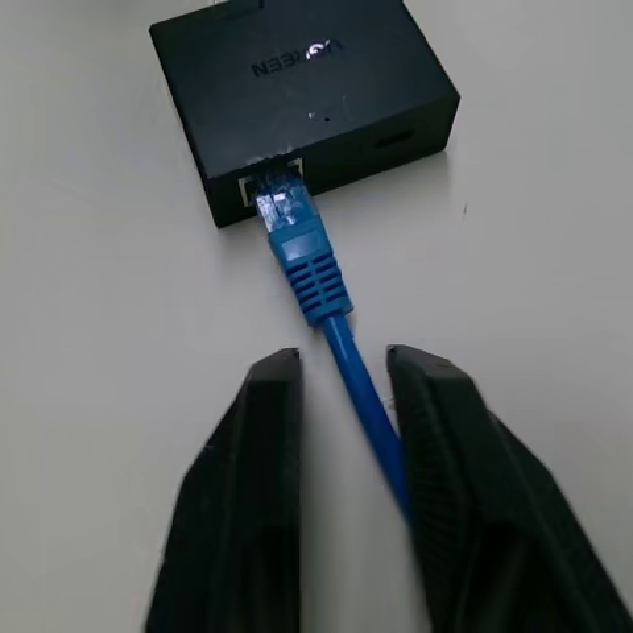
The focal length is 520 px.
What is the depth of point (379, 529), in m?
0.091
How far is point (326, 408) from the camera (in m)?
0.101
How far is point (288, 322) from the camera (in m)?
0.108
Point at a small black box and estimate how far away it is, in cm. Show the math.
Position in the image: (332, 89)
Endpoints: (184, 127), (427, 44)
Span in the image = sqrt((427 - 184)^2 + (127 - 44)^2) = 257 px
Real span: about 5.4 cm
Distance from the camera = focal length * real span / span in the image = 520 * 5.4 / 257 = 10.9 cm
